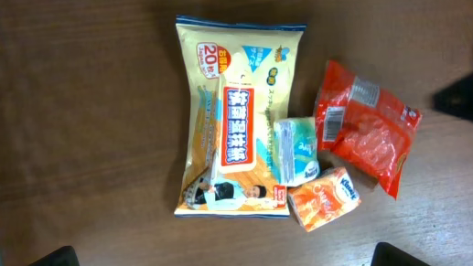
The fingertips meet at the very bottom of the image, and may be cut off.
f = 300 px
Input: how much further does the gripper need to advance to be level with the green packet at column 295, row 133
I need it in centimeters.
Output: 22.6 cm
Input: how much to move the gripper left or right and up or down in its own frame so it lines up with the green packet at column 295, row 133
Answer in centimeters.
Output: 7.2 cm to the right / 4.6 cm down
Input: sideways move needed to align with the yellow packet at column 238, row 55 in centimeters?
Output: 1.1 cm to the right
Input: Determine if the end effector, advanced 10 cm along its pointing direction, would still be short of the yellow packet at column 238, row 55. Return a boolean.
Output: true
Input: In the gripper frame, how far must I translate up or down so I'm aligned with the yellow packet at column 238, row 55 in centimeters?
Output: 3.2 cm up
